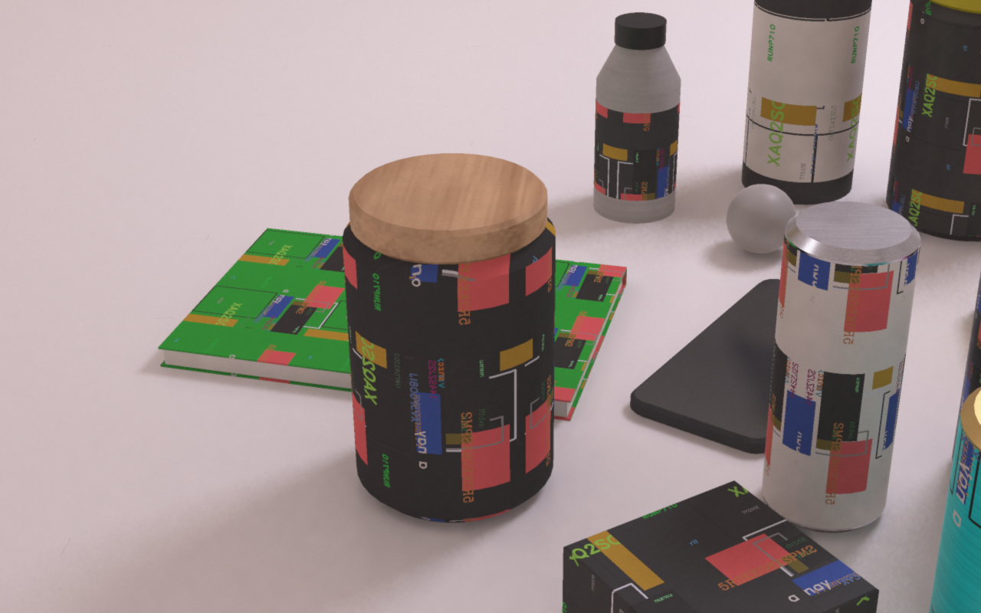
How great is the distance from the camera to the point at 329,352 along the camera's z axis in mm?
773

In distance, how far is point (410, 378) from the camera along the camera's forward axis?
0.627 meters

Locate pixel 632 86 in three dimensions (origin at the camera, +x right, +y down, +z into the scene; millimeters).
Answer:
(82, -127, 890)

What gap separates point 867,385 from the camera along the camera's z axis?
617mm

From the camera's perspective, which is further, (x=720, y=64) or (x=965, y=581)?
(x=720, y=64)

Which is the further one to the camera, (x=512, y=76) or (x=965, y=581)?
(x=512, y=76)

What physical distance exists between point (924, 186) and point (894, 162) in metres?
0.029

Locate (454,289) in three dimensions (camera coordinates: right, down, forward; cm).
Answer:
(-1.4, -0.7, 60.4)

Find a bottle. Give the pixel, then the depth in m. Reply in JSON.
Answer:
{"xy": [637, 124], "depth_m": 0.899}

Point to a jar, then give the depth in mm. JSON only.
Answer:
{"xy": [451, 334], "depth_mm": 614}

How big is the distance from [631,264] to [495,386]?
0.881ft

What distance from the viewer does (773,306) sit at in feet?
2.679

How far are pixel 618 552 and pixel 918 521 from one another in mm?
156

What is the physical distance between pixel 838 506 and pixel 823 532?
17 millimetres

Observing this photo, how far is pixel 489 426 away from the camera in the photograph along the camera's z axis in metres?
0.638

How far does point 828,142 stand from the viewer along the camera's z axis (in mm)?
932

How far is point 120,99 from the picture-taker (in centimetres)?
112.5

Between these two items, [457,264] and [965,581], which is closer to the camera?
[965,581]

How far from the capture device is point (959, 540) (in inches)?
21.31
